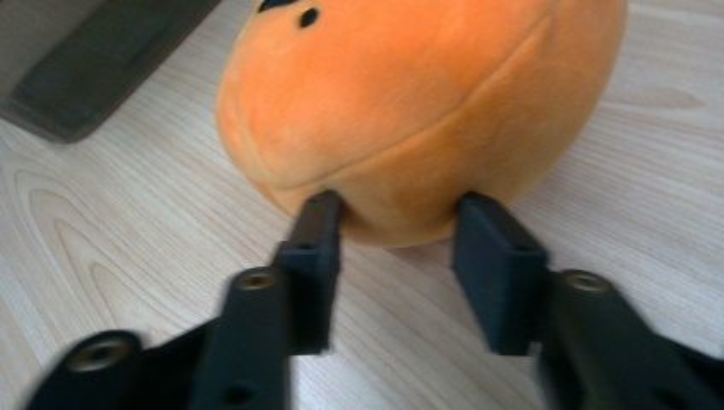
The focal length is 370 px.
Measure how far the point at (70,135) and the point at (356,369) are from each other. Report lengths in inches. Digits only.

9.7

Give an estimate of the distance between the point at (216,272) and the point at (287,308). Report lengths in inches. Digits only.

5.1

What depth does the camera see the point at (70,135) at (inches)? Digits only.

9.8

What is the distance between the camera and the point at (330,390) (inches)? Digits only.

5.7

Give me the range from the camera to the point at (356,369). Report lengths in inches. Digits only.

5.8

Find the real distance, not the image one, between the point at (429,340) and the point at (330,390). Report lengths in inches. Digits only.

1.7

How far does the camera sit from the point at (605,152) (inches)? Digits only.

6.3

